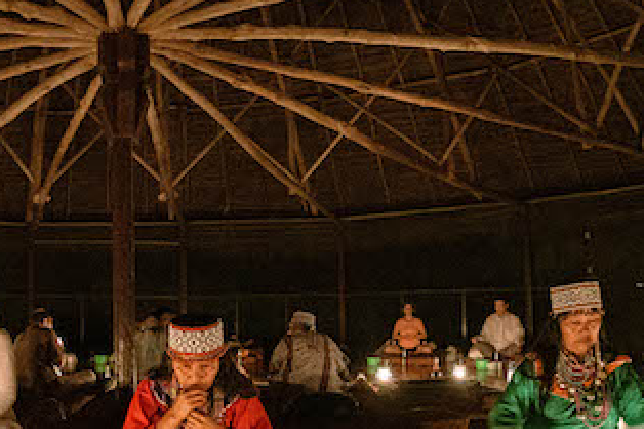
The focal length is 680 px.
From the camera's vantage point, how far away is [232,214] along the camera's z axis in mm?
15494

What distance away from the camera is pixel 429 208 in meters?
15.5

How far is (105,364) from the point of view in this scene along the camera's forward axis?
42.0 feet

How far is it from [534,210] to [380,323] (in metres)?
3.97

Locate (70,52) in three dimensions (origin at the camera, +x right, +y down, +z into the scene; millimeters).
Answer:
(-2779, -1757, 7394)

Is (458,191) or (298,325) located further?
(458,191)

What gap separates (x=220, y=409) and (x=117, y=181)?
13.9 feet

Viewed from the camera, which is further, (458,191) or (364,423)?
(458,191)

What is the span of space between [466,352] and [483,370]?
13.3ft

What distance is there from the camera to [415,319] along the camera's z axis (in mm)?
13938

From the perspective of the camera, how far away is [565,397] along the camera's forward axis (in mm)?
4491

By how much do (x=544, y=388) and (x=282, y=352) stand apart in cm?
422

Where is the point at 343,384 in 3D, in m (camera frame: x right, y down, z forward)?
(0.22, 2.03, 8.05)

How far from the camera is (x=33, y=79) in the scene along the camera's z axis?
13586 mm

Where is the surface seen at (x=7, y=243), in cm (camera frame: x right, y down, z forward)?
(-723, 65, 1478)

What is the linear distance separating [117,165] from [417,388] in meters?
5.28

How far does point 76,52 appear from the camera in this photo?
289 inches

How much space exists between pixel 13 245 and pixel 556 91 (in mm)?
11546

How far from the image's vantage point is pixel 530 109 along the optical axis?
1351 cm

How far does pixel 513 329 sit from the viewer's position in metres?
12.8
